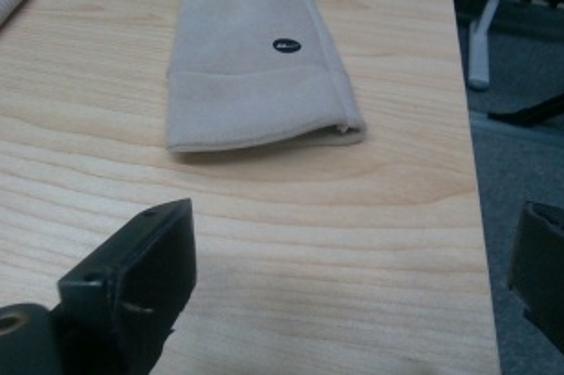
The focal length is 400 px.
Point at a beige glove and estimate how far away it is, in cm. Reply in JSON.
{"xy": [260, 90], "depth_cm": 18.0}
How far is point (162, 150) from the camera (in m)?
0.168
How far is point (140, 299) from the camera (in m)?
0.071
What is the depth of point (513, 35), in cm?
168.9
